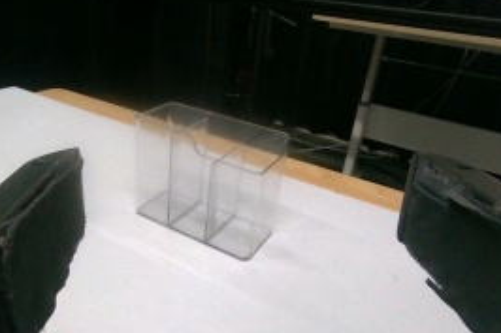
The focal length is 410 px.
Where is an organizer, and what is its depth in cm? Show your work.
Position in the image: (183, 177)
Edge pixels: (187, 233), (220, 116)
Size in pixels = √((220 - 187)² + (233 - 116)²) = 122 px
Actual size ≈ 11.4 cm
Depth = focal length · actual size / size in pixels = 410 · 11.4 / 122 = 38.3 cm
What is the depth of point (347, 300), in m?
0.319
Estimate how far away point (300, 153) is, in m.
2.062
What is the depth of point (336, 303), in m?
0.314
